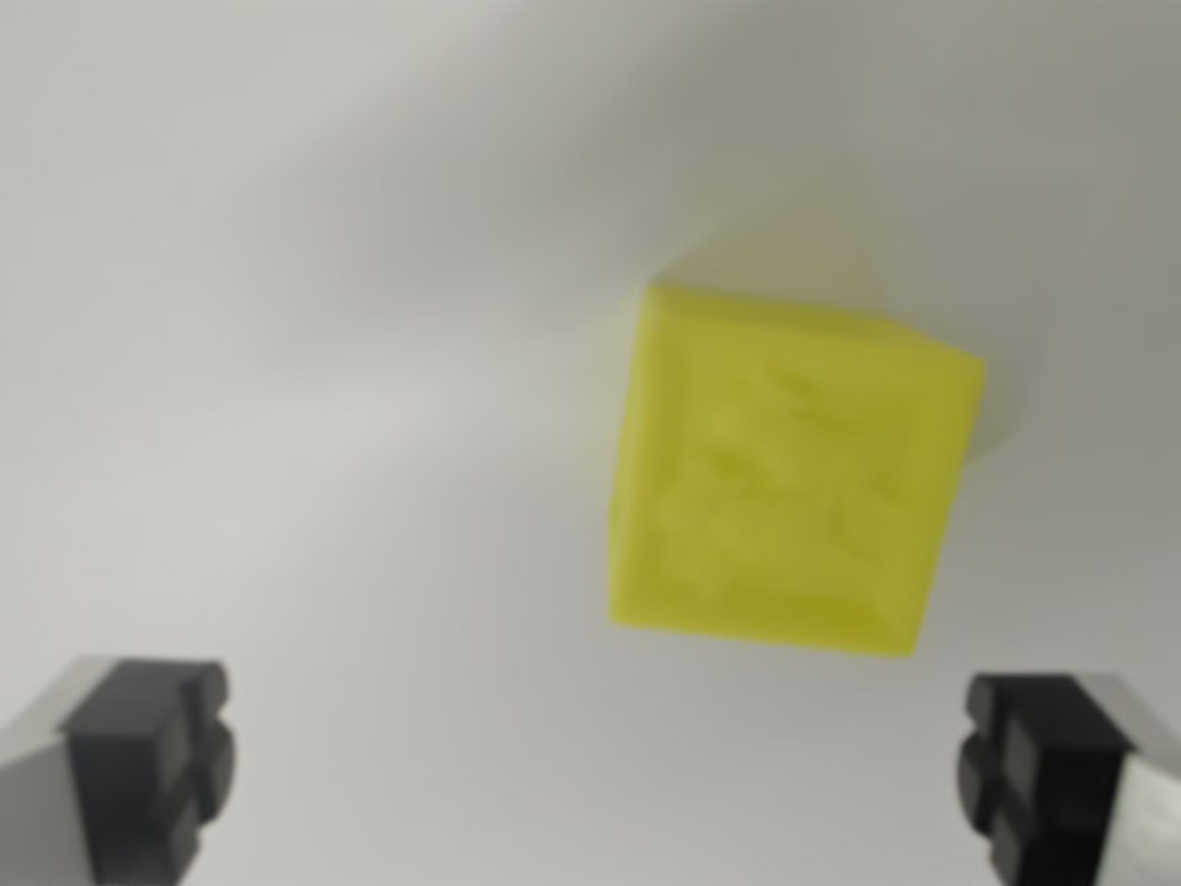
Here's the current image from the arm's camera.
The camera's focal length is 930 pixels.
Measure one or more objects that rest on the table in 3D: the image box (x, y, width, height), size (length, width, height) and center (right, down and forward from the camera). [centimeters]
yellow cube: [611, 286, 373, 367]; [5.5, 5.4, 5.3]; [3.3, 0.1, 18.0] cm

